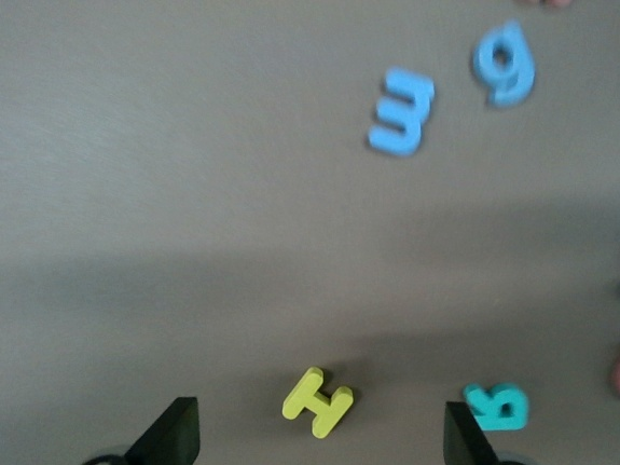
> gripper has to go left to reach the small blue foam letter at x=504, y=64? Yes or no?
No.
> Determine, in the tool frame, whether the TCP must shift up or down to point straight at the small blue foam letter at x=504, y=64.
up
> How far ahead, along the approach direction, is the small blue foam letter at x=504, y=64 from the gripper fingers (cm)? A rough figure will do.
5
